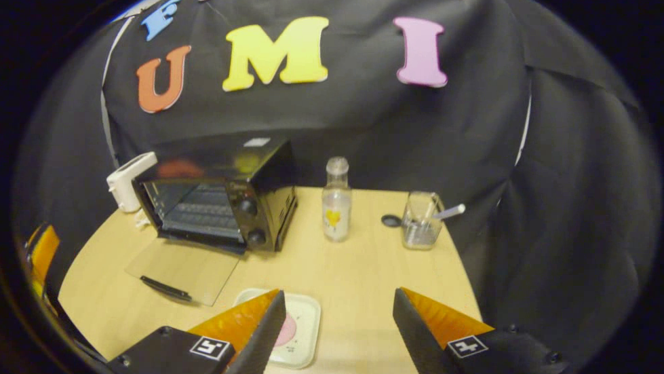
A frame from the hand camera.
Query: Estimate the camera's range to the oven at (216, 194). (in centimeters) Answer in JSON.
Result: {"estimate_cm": 55.2}
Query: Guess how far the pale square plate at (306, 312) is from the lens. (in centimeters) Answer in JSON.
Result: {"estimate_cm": 31.1}
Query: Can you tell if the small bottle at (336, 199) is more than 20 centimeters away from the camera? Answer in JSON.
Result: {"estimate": true}
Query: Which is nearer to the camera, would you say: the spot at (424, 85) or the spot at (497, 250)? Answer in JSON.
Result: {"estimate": "spot at (424, 85)"}
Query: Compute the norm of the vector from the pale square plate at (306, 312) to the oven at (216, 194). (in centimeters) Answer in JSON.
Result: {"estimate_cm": 43.1}
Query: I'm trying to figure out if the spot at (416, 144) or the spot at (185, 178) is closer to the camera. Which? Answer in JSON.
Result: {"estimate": "spot at (185, 178)"}
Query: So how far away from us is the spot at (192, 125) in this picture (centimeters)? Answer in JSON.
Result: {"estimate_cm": 65.6}
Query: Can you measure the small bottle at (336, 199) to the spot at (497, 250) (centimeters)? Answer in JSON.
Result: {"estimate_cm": 74.6}
